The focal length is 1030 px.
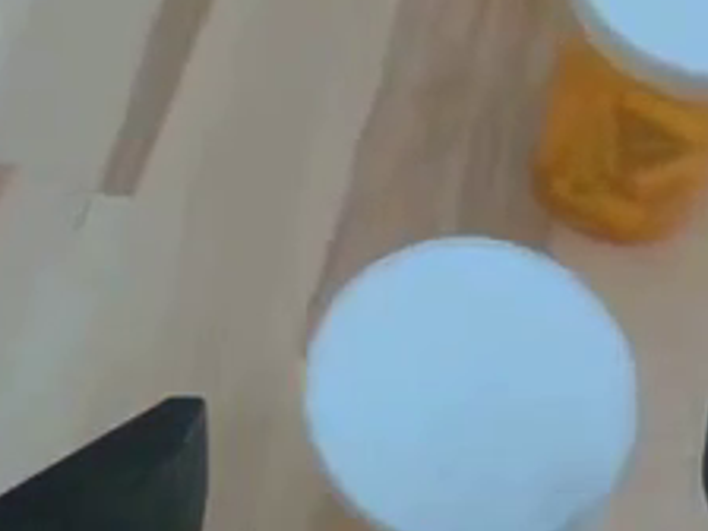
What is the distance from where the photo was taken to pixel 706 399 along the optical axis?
0.676 feet

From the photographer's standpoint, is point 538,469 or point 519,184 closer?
point 538,469

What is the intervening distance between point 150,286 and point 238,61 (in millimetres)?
59

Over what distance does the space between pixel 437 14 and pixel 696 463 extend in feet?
0.390

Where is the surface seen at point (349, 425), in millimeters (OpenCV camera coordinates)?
(-1, 21, 135)

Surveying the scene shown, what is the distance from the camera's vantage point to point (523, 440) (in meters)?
0.134

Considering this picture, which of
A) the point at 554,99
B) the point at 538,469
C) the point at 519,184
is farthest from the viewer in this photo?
the point at 519,184

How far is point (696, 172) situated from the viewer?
19.7 cm

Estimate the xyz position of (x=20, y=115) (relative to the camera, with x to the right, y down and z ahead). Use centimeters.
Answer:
(-7.5, -3.4, 23.2)

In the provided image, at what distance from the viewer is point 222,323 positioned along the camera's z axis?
0.211m

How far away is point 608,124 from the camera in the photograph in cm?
18.8

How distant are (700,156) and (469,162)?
0.055 m

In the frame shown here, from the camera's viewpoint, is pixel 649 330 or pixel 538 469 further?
pixel 649 330

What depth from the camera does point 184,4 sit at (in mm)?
246

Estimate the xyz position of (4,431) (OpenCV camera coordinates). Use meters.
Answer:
(-0.068, 0.032, 0.201)

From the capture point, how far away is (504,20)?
0.246 m

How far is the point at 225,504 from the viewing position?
0.642 feet

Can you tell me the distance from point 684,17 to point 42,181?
0.450ft

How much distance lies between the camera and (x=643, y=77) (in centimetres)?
16.6

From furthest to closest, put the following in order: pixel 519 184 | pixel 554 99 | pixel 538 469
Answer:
pixel 519 184 → pixel 554 99 → pixel 538 469

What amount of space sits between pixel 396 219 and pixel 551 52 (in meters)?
0.059

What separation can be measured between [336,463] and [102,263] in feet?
0.333
